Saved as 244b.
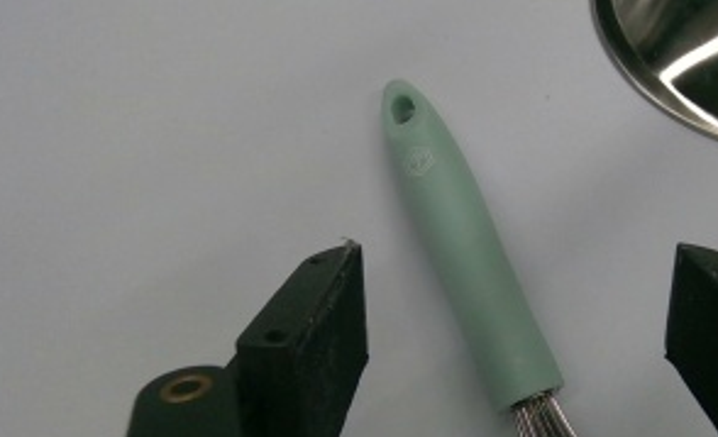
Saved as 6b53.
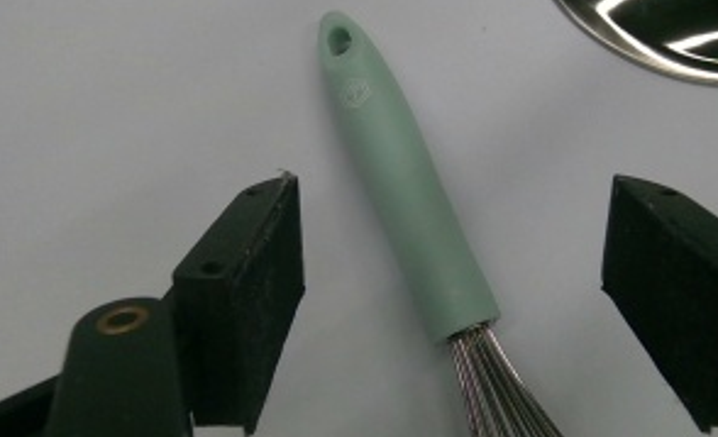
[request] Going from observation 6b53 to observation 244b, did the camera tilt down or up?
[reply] up
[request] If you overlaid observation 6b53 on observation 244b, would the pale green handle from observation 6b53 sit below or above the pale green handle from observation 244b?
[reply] above
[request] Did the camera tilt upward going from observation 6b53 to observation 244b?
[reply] yes
